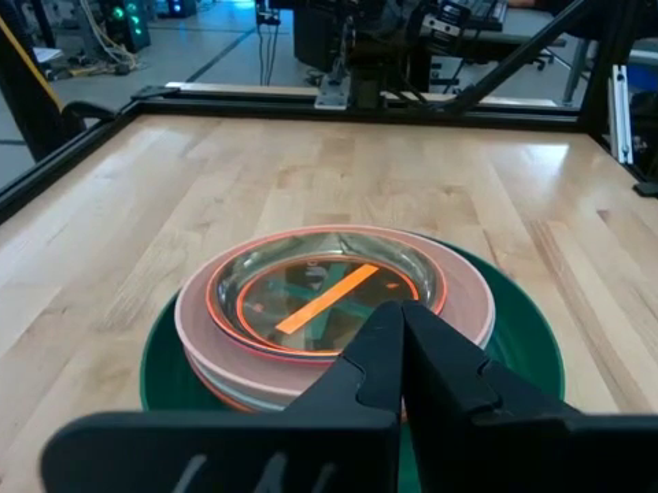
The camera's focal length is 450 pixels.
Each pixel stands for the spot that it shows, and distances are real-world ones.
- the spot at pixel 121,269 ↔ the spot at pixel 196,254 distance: 6.5 centimetres
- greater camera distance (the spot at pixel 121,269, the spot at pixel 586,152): The spot at pixel 586,152
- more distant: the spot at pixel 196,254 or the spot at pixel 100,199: The spot at pixel 100,199
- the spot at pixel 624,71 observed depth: 61.2 centimetres
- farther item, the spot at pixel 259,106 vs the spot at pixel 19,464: The spot at pixel 259,106
